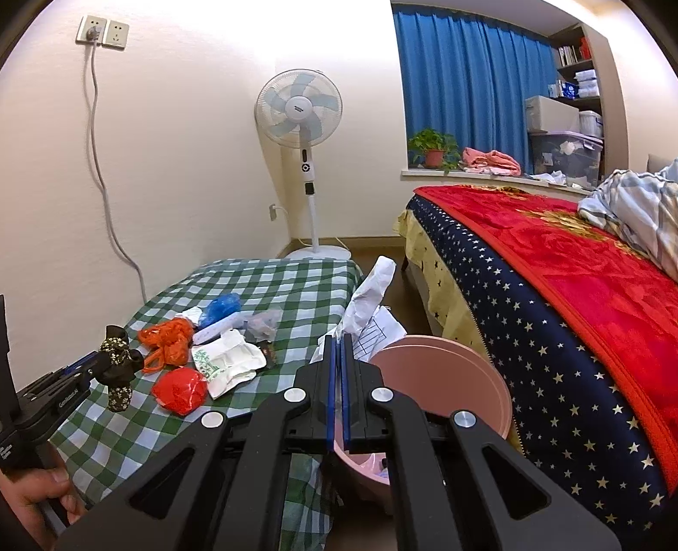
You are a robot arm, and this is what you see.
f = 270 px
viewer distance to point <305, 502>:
186 millimetres
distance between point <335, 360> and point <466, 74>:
2646 millimetres
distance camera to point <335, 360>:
108 millimetres
